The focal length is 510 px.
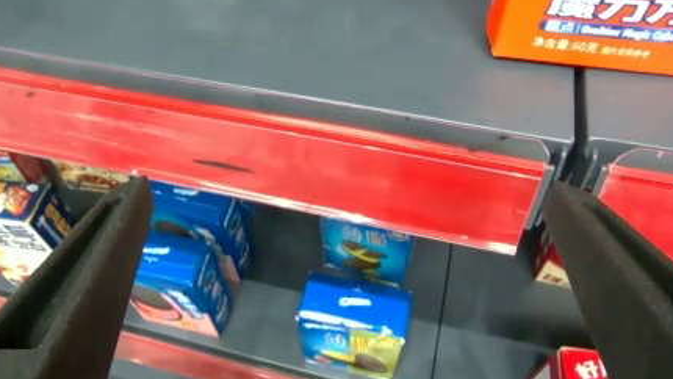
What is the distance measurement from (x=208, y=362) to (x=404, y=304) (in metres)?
0.255

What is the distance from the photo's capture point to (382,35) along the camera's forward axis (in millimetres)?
227

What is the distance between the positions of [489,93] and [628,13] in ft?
0.176

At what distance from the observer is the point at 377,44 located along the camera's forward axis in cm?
22.4

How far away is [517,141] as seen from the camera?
0.191m

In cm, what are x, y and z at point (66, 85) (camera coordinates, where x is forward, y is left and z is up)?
(22.1, 11.9, 4.6)

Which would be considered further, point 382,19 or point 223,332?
point 223,332

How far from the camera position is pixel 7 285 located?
0.605 meters

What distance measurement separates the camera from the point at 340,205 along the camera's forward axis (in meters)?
0.217

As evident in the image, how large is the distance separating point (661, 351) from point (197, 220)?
18.78 inches

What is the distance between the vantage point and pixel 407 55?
219 mm

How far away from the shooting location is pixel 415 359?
1.829 feet

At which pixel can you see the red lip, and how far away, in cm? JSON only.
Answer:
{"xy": [285, 127], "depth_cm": 20.3}

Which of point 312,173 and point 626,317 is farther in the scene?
point 312,173

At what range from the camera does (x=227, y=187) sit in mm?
227

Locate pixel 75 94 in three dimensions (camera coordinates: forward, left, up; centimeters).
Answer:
(21.9, 11.4, 4.1)

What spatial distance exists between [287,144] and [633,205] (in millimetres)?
131

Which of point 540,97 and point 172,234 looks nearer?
point 540,97
